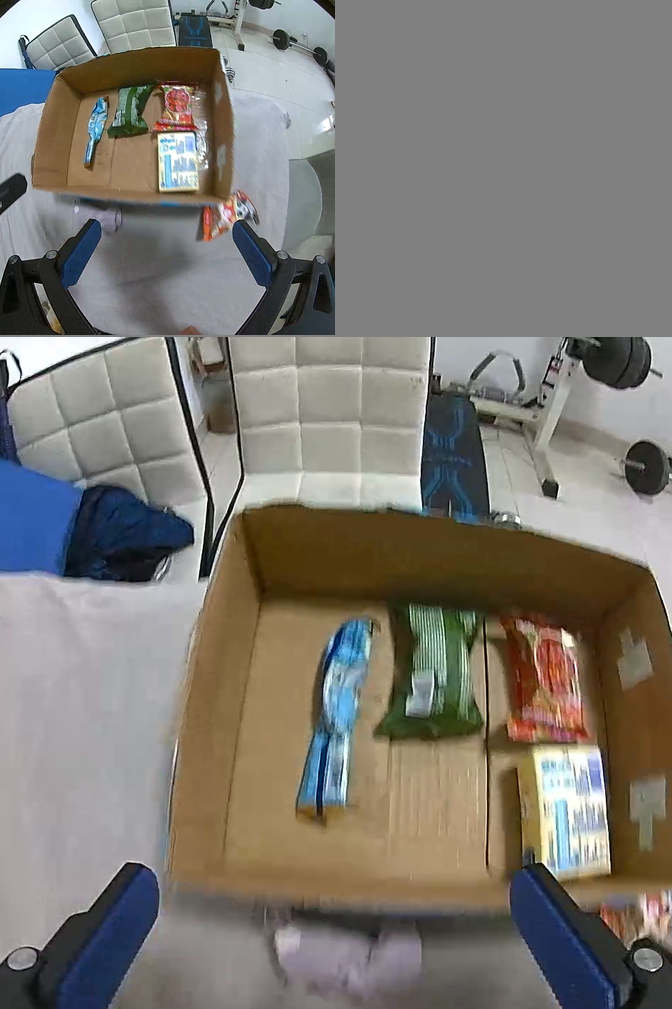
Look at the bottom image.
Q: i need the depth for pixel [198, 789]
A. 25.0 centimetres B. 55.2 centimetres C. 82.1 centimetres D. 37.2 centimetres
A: A.
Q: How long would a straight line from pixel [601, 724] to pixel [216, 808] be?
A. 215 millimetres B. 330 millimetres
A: B.
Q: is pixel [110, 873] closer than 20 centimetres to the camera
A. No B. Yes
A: A.
